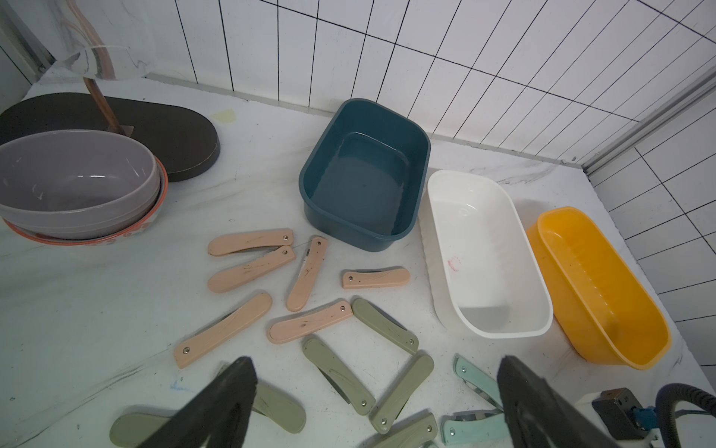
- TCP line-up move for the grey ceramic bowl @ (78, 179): left by 11.9 inches; up by 0.4 inches
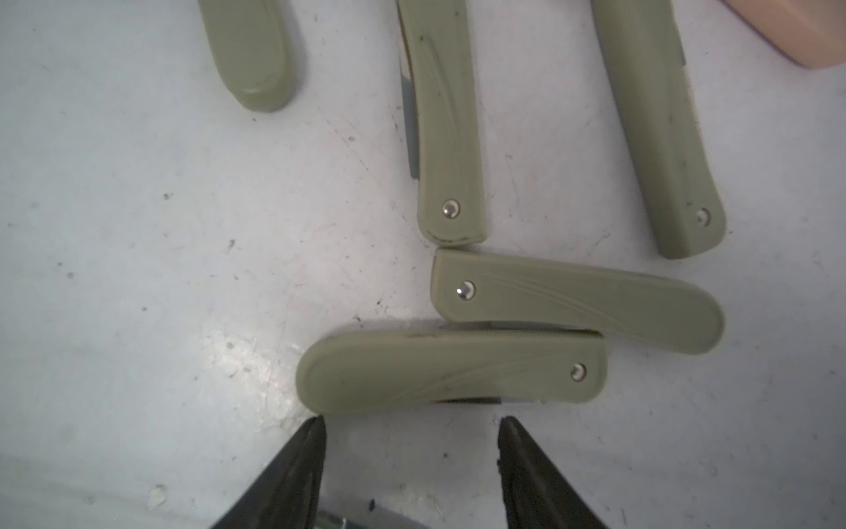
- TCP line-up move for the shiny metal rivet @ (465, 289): right by 0.6 inches; up by 1.5 inches
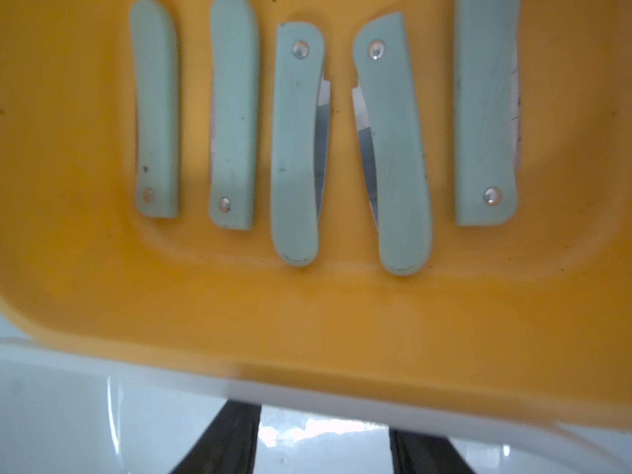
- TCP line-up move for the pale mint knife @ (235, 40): left by 1.5 inches; up by 4.2 inches
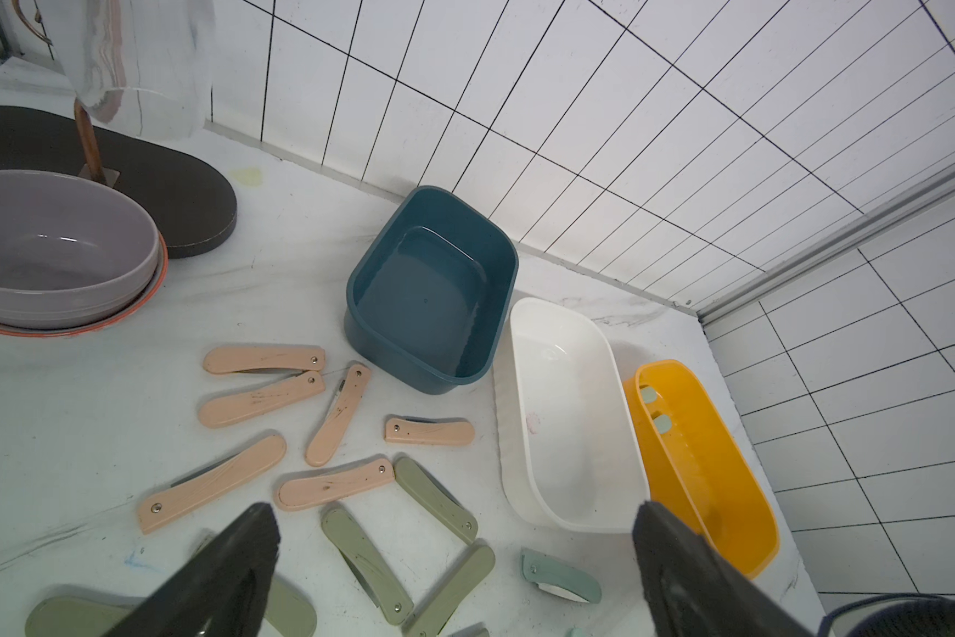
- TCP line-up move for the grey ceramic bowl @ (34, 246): left by 11.7 inches; up by 0.2 inches
